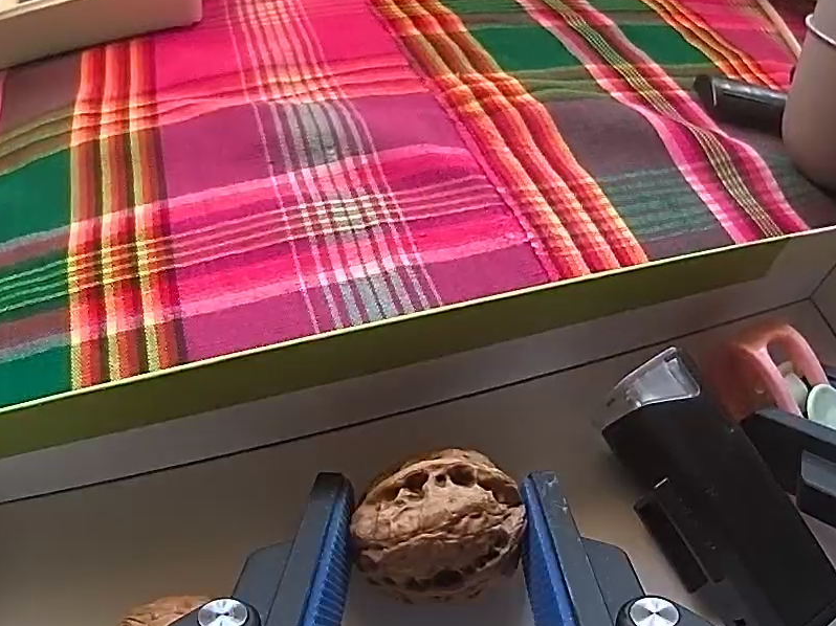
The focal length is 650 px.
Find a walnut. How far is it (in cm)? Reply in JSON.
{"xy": [437, 524], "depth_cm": 10.4}
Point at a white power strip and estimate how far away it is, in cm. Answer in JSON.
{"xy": [16, 36], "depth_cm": 20.6}
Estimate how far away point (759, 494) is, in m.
0.11
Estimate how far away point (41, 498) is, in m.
0.12
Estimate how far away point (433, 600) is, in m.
0.11
